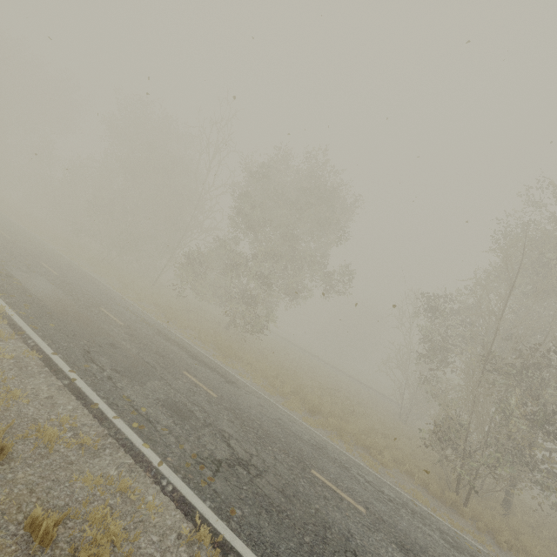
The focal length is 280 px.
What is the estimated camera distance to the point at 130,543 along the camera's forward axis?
3.66 metres

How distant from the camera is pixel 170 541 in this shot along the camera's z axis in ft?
13.0

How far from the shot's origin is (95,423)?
5.36 meters

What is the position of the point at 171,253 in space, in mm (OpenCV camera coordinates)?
(-9461, -2183, 24516)

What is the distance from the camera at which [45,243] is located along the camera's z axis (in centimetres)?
1941

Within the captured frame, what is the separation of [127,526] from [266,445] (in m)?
4.22

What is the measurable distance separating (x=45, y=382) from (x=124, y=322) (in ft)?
18.5

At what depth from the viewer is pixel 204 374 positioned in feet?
33.8

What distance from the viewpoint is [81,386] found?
6.03m

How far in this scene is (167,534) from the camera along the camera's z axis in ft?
13.2

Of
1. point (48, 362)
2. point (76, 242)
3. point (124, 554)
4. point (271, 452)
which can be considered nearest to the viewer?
point (124, 554)

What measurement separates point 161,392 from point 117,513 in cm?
352

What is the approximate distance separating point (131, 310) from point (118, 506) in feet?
36.5

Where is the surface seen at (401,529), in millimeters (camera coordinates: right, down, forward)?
(3062, 6244, 6926)

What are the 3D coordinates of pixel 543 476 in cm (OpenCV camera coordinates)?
(1031, 770, 1084)

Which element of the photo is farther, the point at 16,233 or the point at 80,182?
the point at 80,182

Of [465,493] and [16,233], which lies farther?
[16,233]

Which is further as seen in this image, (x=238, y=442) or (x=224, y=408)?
(x=224, y=408)

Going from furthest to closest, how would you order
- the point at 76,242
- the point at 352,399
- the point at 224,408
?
the point at 76,242 → the point at 352,399 → the point at 224,408

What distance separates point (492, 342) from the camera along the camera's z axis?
39.5 ft

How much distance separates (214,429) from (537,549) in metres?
12.9
